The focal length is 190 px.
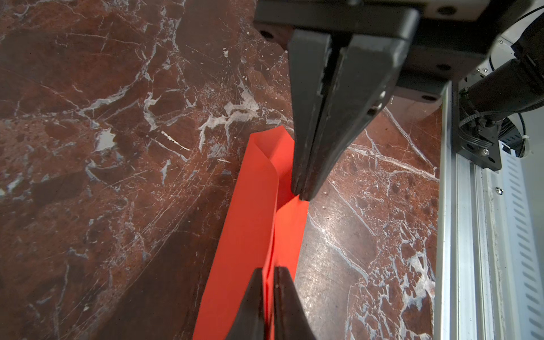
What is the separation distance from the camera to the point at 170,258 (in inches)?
5.79

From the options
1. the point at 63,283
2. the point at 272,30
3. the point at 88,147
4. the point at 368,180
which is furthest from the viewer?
the point at 368,180

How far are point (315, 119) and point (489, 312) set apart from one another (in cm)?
27.1

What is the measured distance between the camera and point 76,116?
169 millimetres

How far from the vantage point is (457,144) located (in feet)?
0.865

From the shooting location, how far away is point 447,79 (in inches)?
3.85

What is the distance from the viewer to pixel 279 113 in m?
0.222

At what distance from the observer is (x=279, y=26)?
0.088 m

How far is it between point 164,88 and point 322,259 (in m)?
0.224

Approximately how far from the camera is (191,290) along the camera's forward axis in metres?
0.143

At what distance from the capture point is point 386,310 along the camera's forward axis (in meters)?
0.170

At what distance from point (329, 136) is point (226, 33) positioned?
236 mm

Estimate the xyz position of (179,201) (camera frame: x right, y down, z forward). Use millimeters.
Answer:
(-78, 26, 163)

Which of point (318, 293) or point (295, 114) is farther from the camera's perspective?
point (318, 293)

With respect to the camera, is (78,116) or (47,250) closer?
(47,250)

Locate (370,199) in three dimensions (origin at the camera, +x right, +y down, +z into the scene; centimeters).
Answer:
(10.9, 3.2, 20.8)

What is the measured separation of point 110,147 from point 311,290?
0.208 meters

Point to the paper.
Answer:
[250,220]
